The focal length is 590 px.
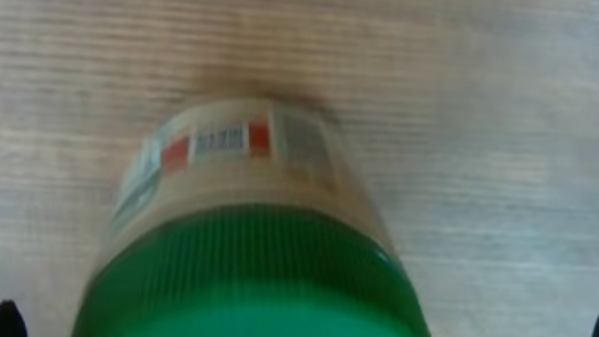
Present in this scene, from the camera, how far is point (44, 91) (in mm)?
149

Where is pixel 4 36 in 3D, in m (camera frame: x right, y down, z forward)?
(-0.073, -0.032, 0.142)

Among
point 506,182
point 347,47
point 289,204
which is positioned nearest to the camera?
point 289,204

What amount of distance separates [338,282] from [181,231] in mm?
26

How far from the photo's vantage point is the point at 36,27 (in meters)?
0.142

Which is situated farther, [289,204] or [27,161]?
[27,161]

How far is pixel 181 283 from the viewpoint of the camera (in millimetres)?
80

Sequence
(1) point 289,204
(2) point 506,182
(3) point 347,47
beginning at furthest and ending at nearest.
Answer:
1. (2) point 506,182
2. (3) point 347,47
3. (1) point 289,204

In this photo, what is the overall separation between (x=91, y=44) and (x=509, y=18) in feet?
0.356

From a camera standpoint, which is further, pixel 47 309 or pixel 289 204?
pixel 47 309

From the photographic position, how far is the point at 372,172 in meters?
0.169

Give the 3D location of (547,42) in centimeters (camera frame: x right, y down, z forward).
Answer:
(6.7, -3.4, 15.5)

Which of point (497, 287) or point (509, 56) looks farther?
point (497, 287)

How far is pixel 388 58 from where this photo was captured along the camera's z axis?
154mm

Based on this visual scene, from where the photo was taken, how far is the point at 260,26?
147mm

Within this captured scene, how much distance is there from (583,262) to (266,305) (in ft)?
0.496

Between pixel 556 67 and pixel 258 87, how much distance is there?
82 mm

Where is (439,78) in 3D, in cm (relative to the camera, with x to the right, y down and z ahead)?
(3.8, -2.5, 15.8)

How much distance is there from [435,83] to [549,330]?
0.104m

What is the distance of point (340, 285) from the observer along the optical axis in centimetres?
8.1

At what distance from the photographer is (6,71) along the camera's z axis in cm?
14.6

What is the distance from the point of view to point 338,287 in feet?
0.266
